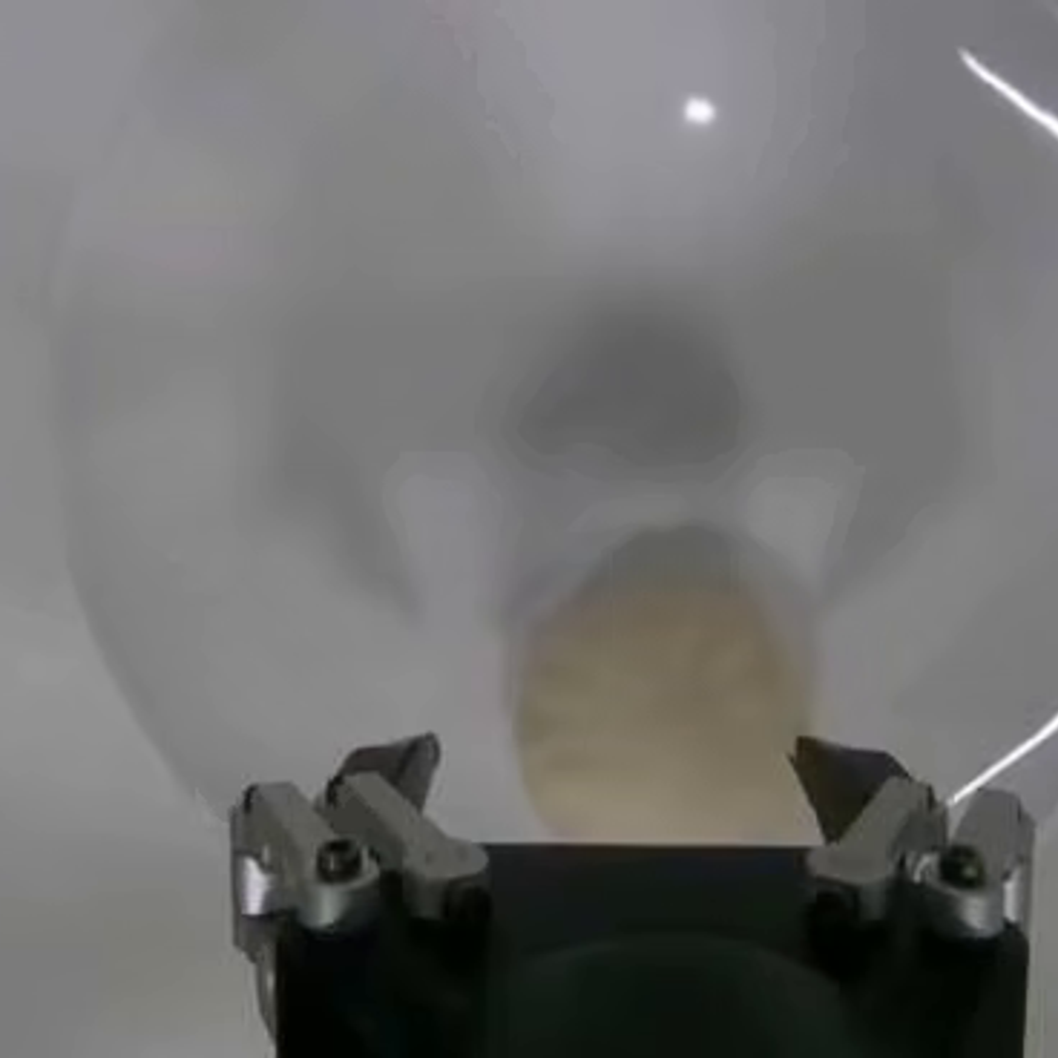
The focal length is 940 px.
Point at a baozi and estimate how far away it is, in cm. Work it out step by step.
Location: (656, 691)
Endpoints: (516, 691), (803, 691)
Span in the image = 803 - 516 = 287 px
True span ~ 8.3 cm
Depth = focal length * true span / span in the image = 940 * 8.3 / 287 = 27.2 cm
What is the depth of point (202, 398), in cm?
25.7
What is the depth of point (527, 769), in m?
0.27
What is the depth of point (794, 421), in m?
0.27
